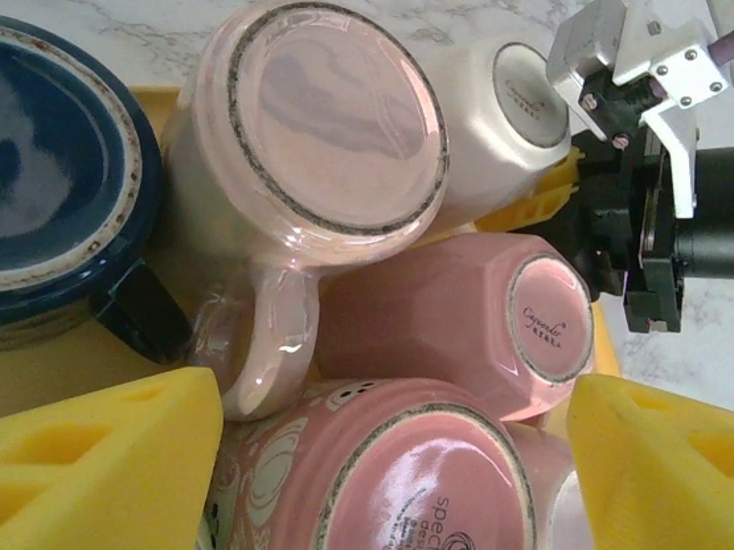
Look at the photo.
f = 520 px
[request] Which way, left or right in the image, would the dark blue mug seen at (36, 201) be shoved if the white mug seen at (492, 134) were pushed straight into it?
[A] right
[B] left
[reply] [B]
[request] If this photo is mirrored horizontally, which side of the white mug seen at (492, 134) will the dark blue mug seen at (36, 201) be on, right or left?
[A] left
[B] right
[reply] [B]
